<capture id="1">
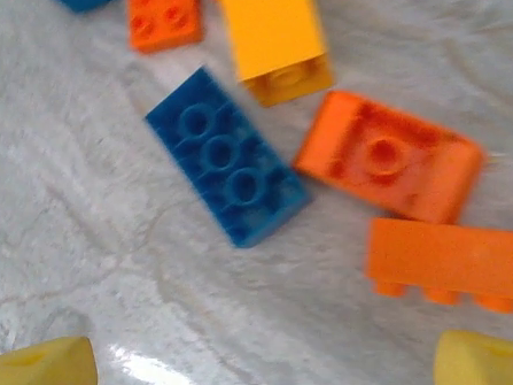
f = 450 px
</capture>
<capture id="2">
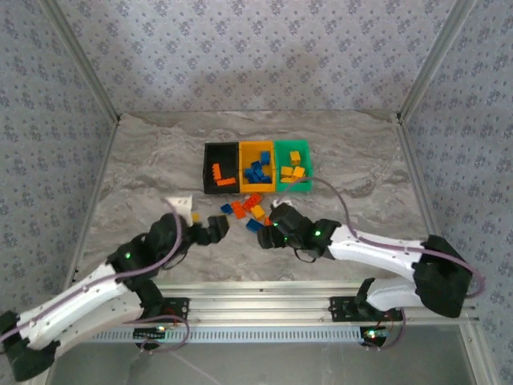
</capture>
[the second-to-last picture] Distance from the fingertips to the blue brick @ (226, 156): 9 cm.
